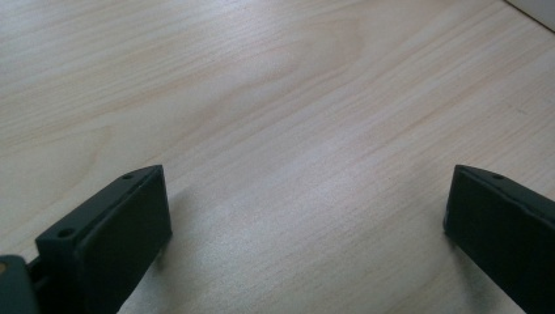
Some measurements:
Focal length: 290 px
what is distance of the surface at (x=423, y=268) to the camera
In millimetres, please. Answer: approximately 109 millimetres
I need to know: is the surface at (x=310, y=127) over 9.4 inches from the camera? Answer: nope
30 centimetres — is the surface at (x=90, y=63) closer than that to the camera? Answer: yep
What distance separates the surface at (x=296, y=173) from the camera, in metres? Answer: approximately 0.12 metres
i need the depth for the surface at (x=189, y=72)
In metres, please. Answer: approximately 0.15 metres
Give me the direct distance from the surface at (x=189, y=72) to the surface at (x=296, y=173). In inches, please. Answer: approximately 3 inches
